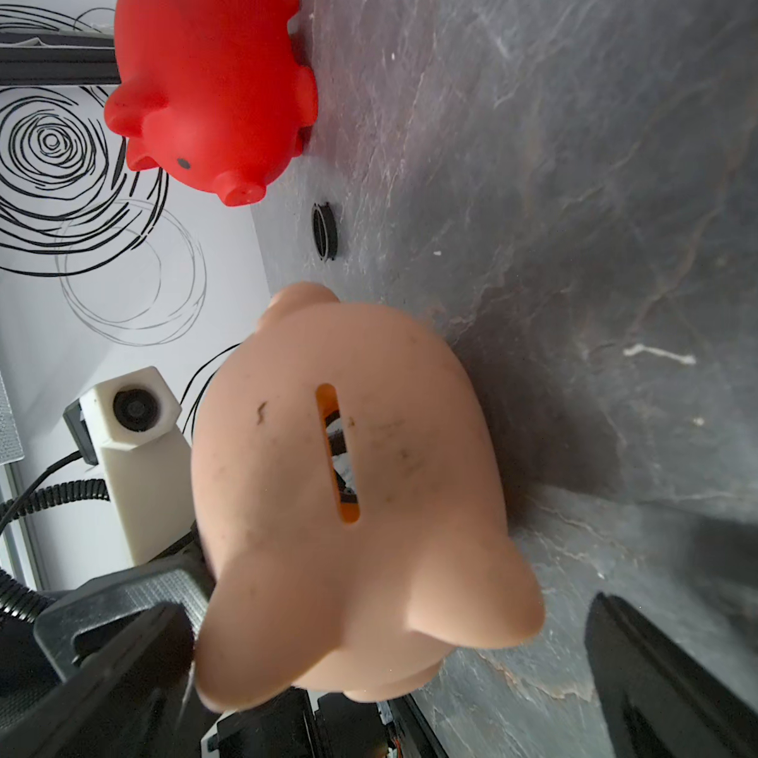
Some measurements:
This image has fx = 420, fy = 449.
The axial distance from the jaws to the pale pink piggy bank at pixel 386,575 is 0.3 inches.
